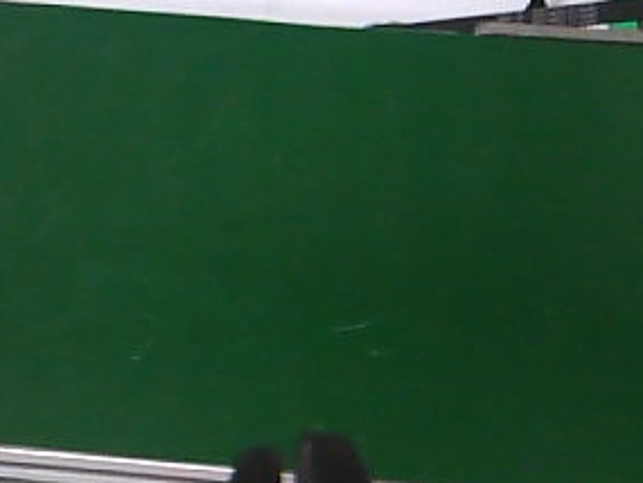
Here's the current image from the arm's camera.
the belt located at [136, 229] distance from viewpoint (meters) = 0.31
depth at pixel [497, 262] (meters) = 0.31
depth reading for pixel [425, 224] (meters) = 0.31
